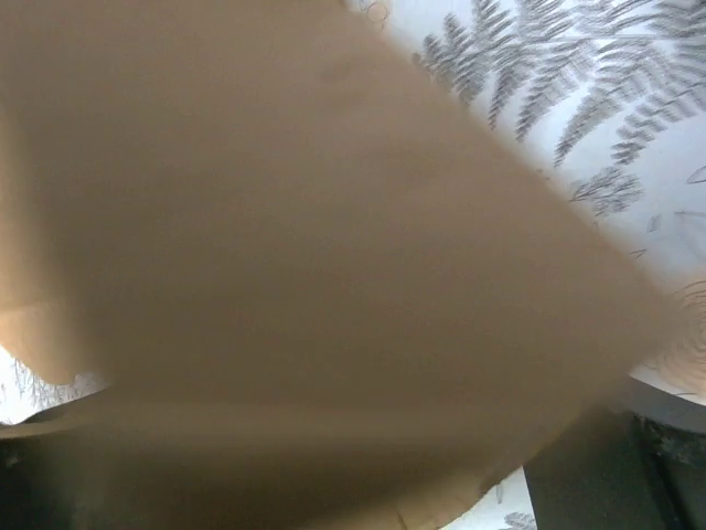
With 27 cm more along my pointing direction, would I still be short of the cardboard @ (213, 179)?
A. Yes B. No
B

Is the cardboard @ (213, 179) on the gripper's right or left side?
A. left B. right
A

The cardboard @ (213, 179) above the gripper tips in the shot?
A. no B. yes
B

